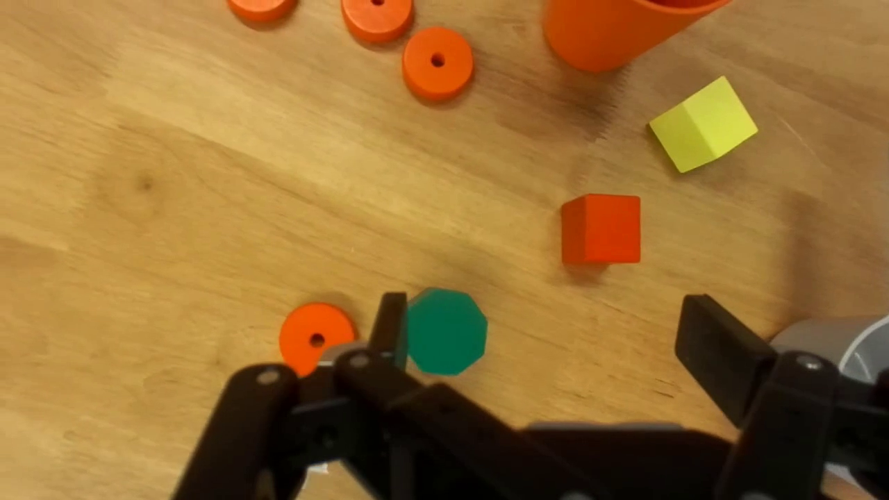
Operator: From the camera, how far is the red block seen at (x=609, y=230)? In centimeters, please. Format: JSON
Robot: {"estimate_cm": 24}
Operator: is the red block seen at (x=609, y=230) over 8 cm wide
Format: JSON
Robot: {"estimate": false}
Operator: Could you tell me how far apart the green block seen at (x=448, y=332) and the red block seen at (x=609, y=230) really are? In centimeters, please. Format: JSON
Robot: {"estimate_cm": 9}
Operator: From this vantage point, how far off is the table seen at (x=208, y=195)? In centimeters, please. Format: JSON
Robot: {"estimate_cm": 25}
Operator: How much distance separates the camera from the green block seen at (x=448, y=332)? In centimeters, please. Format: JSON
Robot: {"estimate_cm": 22}
